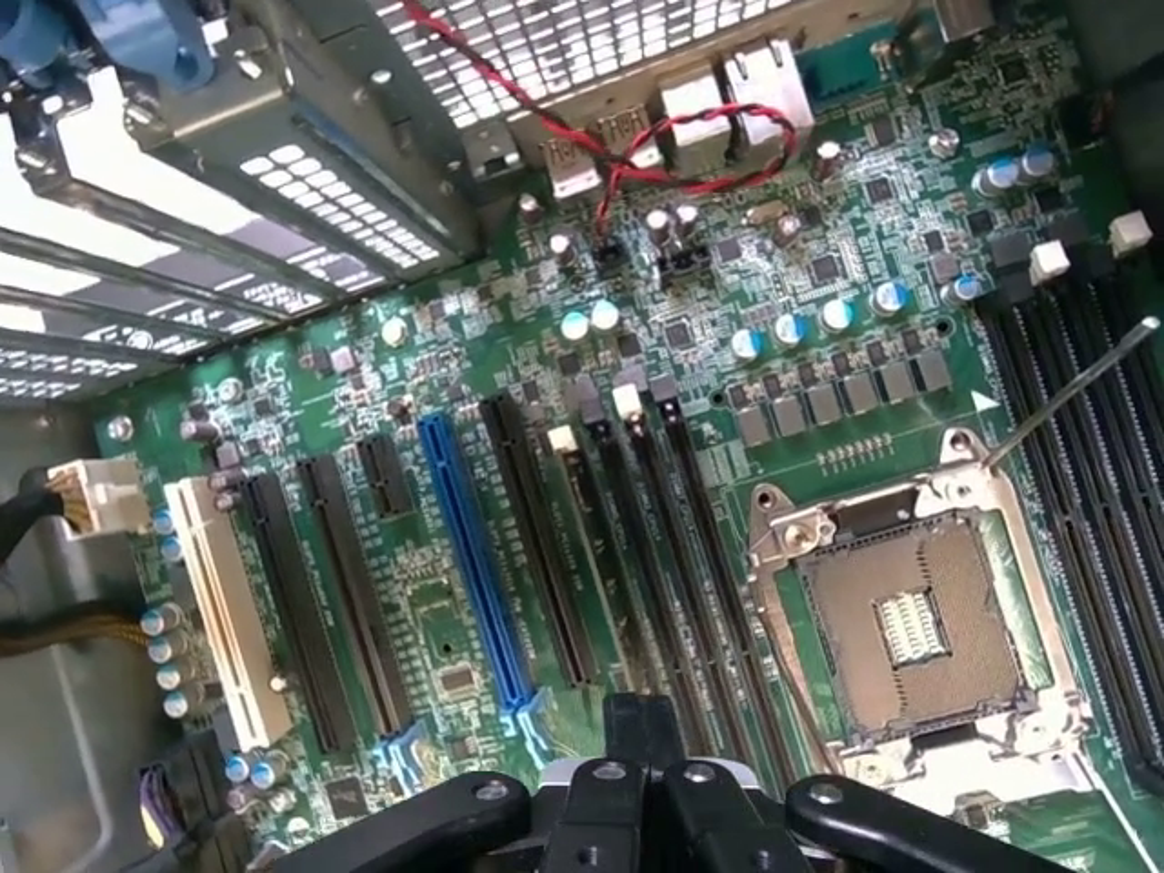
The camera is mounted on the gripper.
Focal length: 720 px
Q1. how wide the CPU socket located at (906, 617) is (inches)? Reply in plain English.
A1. My estimate is 3.1 in.

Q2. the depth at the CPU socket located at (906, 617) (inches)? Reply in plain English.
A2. Its depth is about 8.1 in.

